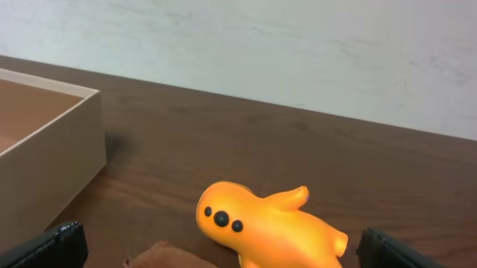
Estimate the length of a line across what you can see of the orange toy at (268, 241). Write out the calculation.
True span ≈ 11.4 cm
Edge pixels: (217, 241), (347, 241)
Span in the image = 347 − 217 = 130 px
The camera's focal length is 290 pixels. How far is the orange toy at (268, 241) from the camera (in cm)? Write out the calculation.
Depth = focal length × true span / span in the image = 290 × 11.4 / 130 = 25.4 cm
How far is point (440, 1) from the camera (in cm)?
48.0
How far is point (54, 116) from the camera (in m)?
0.359
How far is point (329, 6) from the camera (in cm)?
50.6
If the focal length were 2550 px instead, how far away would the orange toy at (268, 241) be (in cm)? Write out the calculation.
Depth = focal length × true span / span in the image = 2550 × 11.4 / 130 = 223.6 cm
